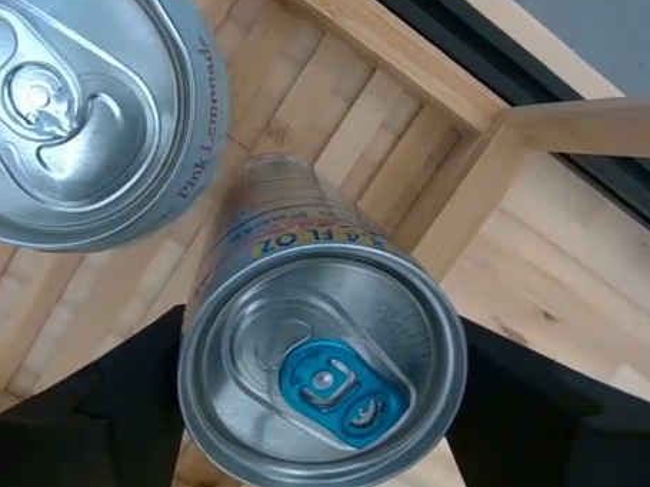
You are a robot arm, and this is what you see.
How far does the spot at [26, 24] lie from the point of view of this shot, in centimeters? 7.3 centimeters
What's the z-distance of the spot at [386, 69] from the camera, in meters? 0.204 meters
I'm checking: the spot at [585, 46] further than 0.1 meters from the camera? Yes
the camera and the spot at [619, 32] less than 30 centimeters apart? Yes
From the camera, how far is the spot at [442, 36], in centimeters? 20.3 centimeters
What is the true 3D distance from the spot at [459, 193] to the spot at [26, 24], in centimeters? 17.7 centimeters
